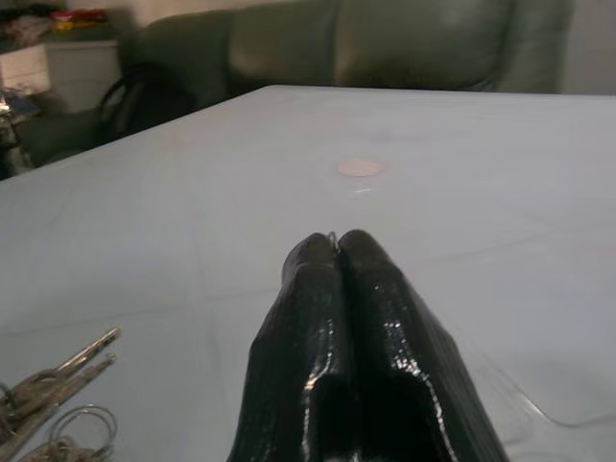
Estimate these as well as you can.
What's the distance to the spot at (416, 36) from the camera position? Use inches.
Approx. 45.5 inches.
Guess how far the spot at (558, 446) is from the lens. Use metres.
Approx. 0.130 metres.
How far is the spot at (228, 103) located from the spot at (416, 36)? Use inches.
Approx. 28.5 inches.
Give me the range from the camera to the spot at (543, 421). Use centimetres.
Approx. 13.8 centimetres.
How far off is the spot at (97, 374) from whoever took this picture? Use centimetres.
Approx. 16.5 centimetres.
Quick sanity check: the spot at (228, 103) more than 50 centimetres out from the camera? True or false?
True.
